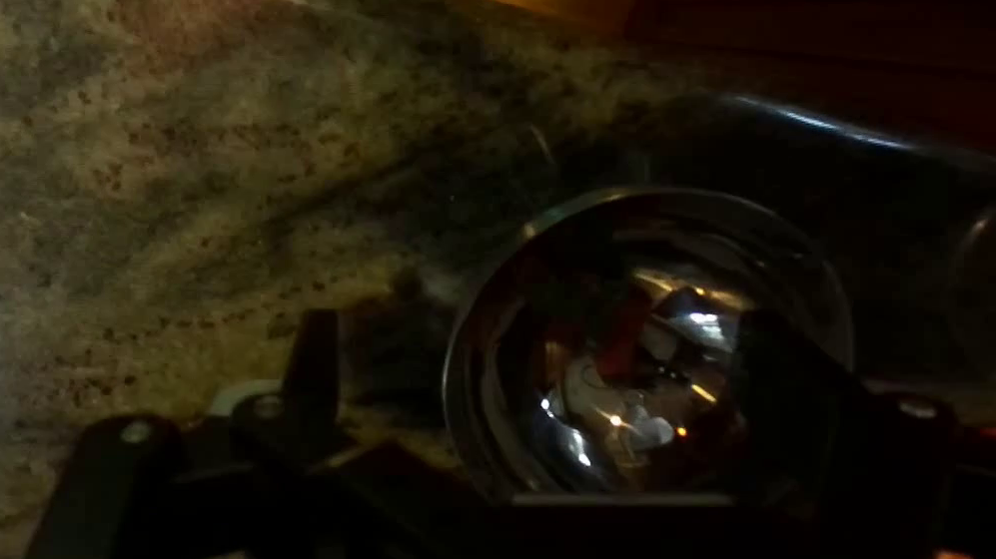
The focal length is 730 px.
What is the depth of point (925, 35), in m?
0.483
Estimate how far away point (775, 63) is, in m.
0.630
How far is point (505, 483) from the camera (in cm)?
23.4
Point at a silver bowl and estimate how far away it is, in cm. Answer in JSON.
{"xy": [585, 387], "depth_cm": 24.7}
